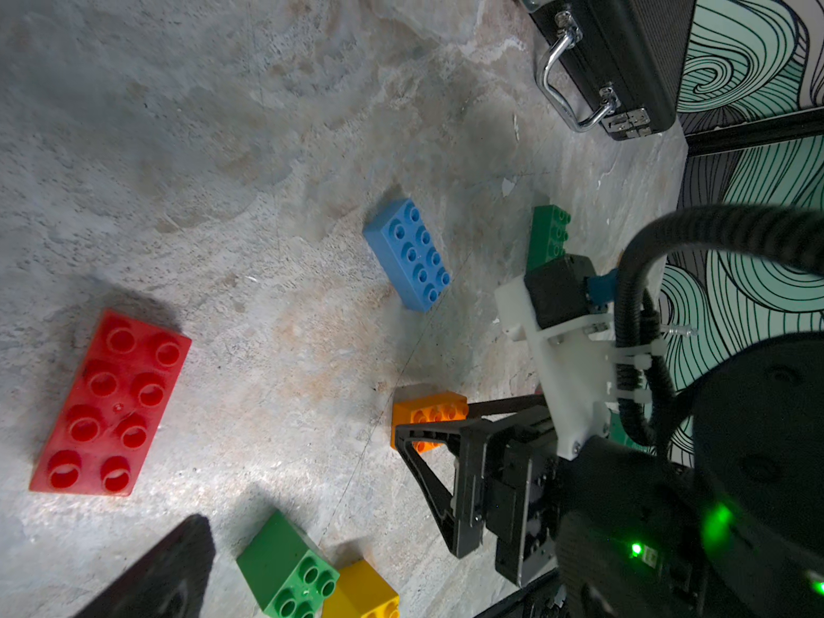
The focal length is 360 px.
How far left/right, up/down and in/out from the fingertips is the black briefcase? [mm]
Right by 205mm, up by 153mm, forward by 319mm

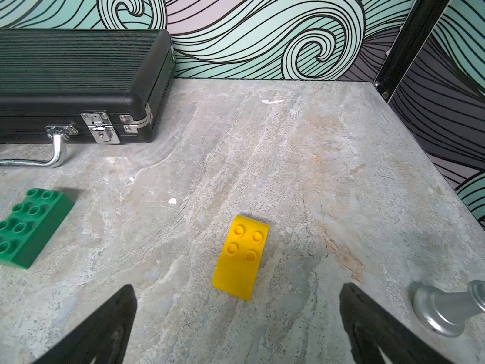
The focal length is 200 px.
How far left/right, up/down and in/out from the fingertips is the shiny metal handle at (60, 133)? [mm]
Left by 204mm, up by 27mm, forward by 170mm

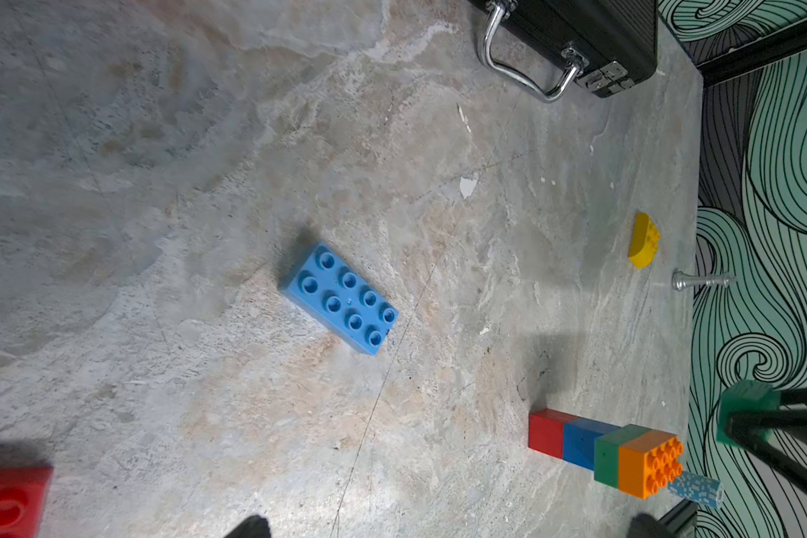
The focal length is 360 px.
How far left/right, up/down and in/out from the fingertips is the black briefcase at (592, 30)? [mm]
Right by 124mm, up by 156mm, forward by 321mm

